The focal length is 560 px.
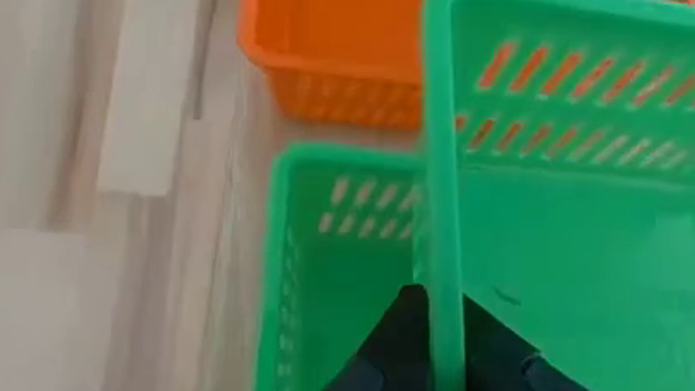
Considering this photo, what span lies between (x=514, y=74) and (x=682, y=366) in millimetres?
108

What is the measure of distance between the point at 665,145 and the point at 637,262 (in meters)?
0.038

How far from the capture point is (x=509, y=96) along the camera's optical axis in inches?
5.71

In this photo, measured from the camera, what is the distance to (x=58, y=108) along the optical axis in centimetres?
33.9

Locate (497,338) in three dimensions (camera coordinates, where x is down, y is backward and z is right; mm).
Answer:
(21, -80, 22)

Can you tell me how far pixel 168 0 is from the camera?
37.1cm

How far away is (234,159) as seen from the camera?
1.150 feet

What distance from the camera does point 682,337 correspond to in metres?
0.167

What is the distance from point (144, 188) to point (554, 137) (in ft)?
0.824

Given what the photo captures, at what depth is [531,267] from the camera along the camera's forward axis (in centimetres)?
16.6

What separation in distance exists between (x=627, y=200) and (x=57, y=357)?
0.289m

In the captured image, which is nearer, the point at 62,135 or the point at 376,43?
the point at 62,135

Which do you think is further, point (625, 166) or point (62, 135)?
point (62, 135)

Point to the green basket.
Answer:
[323,258]

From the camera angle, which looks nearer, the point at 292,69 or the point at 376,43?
the point at 292,69

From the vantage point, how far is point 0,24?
0.346 metres

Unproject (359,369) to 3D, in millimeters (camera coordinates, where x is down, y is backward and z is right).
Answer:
(22, -70, 2)

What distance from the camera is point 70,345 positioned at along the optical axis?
304mm
